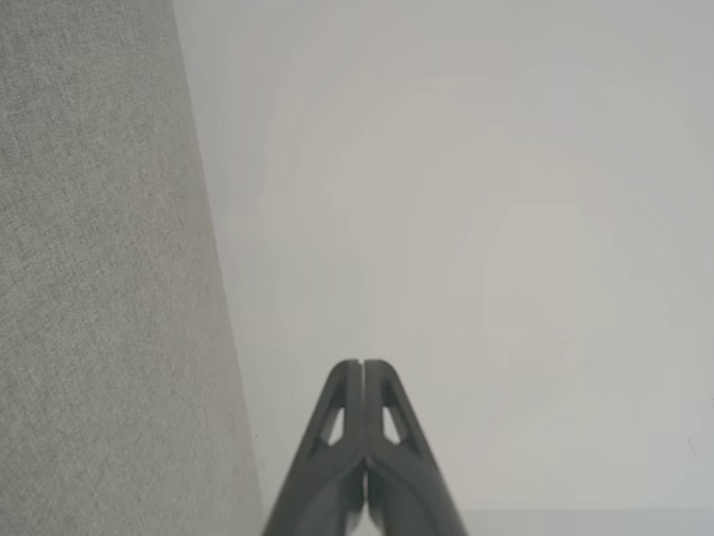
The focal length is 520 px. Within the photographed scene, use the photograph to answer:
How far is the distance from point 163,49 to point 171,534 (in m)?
0.30

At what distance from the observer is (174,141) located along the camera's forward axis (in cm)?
34.2

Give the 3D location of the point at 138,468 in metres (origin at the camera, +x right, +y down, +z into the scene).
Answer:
(-0.115, 0.106, 0.272)

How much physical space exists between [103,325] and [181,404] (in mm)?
108

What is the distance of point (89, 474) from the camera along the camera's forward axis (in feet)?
0.76

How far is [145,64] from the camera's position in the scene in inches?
11.88

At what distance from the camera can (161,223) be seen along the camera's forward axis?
312mm

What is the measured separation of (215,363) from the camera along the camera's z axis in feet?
1.33

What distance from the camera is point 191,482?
1.133 feet

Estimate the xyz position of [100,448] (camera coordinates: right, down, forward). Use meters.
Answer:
(-0.118, 0.083, 0.239)

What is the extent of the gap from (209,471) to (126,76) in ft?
0.89

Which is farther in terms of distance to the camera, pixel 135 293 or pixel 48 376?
pixel 135 293

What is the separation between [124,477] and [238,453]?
214 millimetres

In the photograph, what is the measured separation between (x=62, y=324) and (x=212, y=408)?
0.653 feet

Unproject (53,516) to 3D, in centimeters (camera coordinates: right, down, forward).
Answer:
(-12.3, 10.0, 20.7)

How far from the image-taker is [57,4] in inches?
8.60

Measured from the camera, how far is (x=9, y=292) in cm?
18.6

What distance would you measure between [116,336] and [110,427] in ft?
0.14

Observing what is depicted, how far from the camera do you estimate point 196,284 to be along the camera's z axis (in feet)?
1.20
